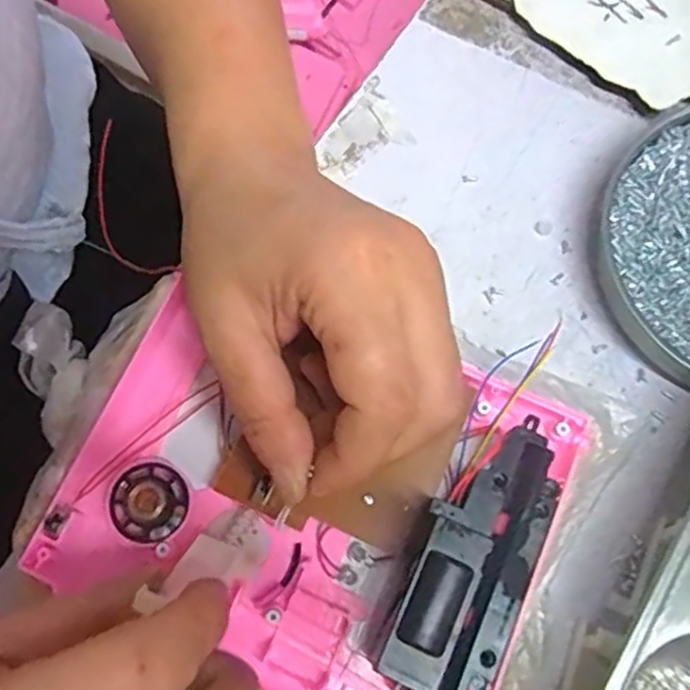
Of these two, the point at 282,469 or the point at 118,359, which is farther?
the point at 118,359

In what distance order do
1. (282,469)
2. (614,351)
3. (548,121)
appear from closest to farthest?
(282,469)
(614,351)
(548,121)

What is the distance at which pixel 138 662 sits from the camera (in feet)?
0.523

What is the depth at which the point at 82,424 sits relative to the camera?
0.258 metres

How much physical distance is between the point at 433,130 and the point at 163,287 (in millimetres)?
153

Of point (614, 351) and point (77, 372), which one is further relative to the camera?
point (614, 351)

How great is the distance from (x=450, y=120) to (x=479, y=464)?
17.9cm

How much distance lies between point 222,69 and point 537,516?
188mm

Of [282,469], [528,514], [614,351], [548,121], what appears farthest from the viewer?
[548,121]

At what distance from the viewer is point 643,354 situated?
0.306 meters

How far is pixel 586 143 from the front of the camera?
1.114ft

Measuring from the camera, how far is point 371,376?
190 mm

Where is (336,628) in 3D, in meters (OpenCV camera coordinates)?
(-0.003, 0.099, 0.243)

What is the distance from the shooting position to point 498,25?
0.361 meters

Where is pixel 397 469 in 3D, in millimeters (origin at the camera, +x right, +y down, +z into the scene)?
(18, 44, 248)

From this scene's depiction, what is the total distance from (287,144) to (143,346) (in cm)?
9.4

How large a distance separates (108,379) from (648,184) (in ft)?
0.805

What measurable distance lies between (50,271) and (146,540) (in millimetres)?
181

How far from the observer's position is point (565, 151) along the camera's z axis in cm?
33.7

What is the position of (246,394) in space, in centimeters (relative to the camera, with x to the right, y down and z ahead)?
(-3.0, 1.5, 21.2)

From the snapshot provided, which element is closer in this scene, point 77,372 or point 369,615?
point 369,615

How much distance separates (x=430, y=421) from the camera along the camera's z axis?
20.6cm

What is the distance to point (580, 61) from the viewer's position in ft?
1.143
